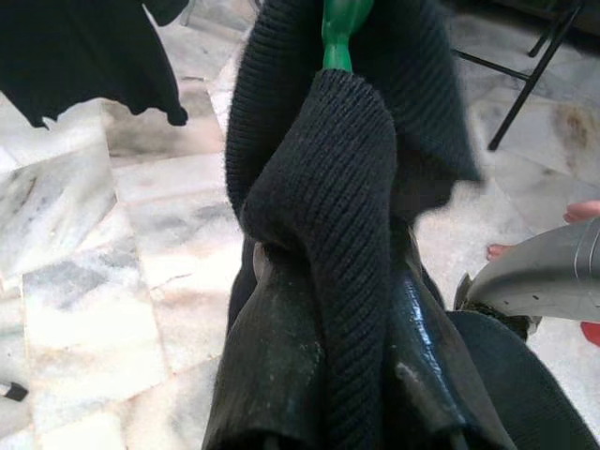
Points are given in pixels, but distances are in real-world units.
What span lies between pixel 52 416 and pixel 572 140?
1.404m

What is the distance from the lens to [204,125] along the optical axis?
1.035m

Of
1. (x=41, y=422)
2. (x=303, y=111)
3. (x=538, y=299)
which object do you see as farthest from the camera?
(x=41, y=422)

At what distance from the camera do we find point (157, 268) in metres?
0.854

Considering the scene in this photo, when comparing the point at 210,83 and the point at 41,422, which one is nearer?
the point at 41,422

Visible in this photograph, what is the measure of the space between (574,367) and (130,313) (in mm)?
964

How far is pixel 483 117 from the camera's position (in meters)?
1.053

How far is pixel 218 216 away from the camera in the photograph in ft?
3.004

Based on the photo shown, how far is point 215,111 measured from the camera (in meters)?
1.058

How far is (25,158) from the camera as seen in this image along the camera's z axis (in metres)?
0.980

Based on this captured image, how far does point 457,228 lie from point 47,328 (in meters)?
0.946

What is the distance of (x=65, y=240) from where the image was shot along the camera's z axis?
0.878 m

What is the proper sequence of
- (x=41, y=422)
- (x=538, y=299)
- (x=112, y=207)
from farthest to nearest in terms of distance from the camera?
(x=112, y=207) > (x=41, y=422) > (x=538, y=299)

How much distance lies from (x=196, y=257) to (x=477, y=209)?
0.691 m

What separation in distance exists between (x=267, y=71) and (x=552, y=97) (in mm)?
1317

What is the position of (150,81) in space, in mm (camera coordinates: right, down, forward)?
(-320, -312, 796)

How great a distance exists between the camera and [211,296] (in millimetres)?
830

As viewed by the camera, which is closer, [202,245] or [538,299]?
[538,299]

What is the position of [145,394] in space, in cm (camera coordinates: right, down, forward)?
(-30.7, 33.1, 74.2)

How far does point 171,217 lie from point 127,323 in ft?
0.861

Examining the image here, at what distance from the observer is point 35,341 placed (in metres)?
0.775

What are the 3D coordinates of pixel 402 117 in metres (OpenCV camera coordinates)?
(0.019, -0.020, 0.070)

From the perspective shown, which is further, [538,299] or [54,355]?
[54,355]
